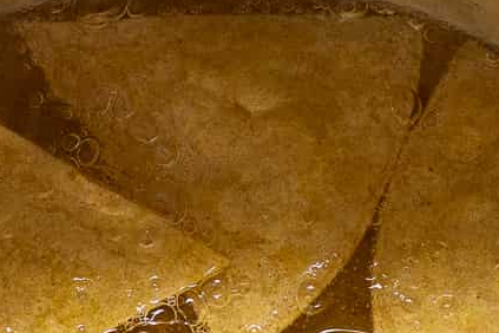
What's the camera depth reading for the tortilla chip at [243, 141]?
454 millimetres.

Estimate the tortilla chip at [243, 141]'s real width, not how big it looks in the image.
70 millimetres.

